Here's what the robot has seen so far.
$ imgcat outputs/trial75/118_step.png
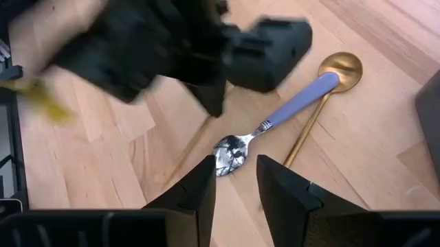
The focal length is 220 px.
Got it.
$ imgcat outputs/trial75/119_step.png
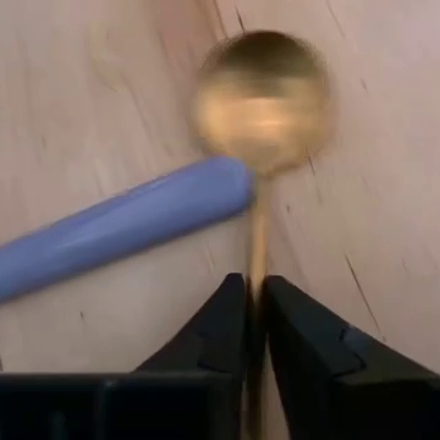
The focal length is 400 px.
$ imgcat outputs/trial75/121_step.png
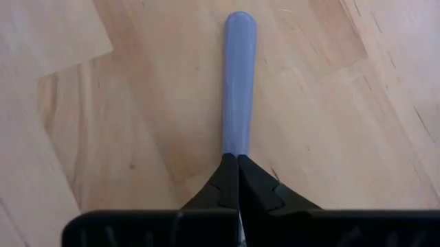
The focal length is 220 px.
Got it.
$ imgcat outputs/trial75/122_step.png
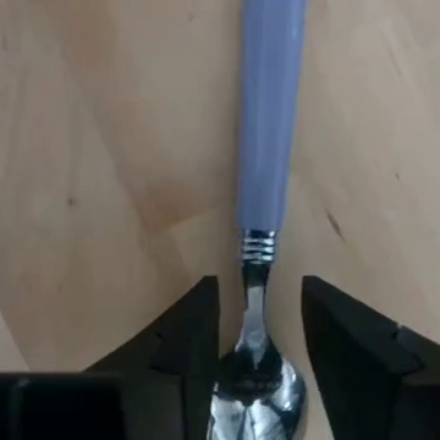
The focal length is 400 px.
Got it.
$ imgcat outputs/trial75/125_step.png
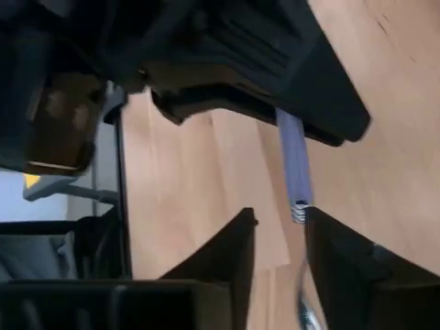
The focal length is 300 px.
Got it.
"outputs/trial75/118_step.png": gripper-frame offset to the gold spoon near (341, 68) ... Right: 11.5 cm, then up: 3.0 cm, then forward: 13.5 cm
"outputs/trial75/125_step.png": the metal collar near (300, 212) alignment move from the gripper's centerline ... Right: 0.6 cm, then up: 0.2 cm
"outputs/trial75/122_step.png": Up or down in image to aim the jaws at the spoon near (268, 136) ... Up
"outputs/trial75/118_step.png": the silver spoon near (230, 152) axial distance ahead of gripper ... 11.2 cm
